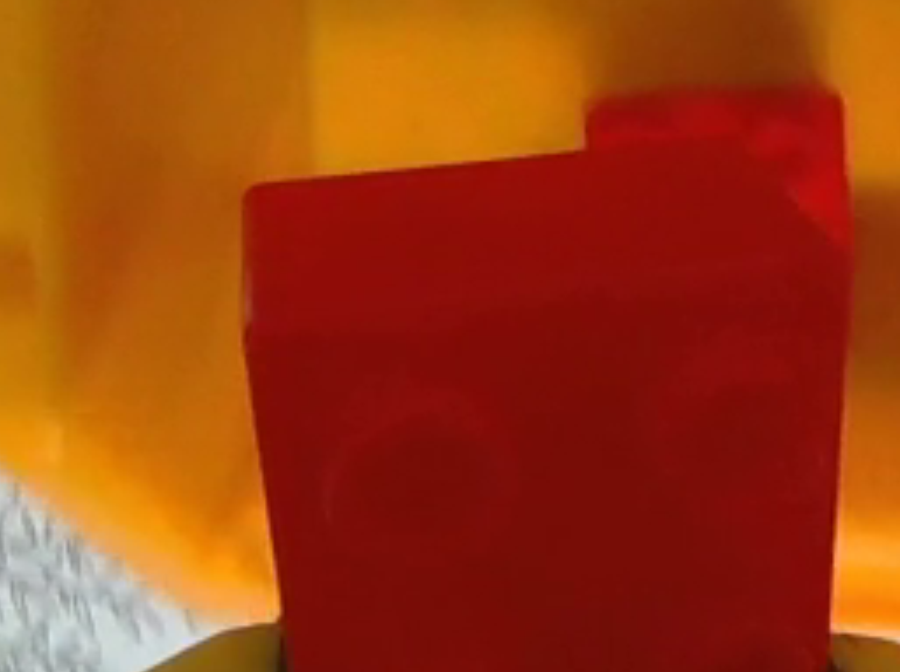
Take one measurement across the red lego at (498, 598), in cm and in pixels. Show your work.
Real size ≈ 2.9 cm
Opposite edges: (281, 598), (828, 598)
Apparent size = 828 - 281 = 547 px
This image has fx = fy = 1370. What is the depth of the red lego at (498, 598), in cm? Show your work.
Distance from the camera = focal length · real size / apparent size = 1370 · 2.9 / 547 = 7.3 cm
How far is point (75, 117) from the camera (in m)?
0.120
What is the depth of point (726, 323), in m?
0.068
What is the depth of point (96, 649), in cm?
20.8
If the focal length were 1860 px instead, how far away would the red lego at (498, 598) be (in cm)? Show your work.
Distance from the camera = focal length · real size / apparent size = 1860 · 2.9 / 547 = 9.9 cm
